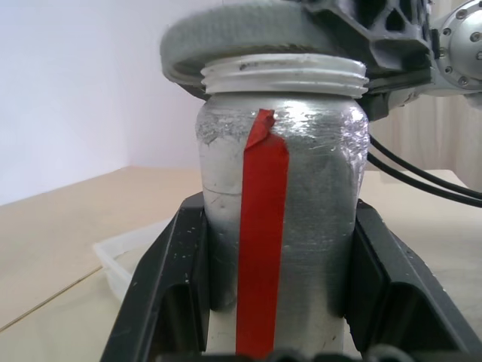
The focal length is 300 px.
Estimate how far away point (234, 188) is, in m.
0.065
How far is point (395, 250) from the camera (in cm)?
6.4
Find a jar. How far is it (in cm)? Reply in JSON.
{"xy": [283, 219], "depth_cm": 6.3}
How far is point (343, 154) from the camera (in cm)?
6.2
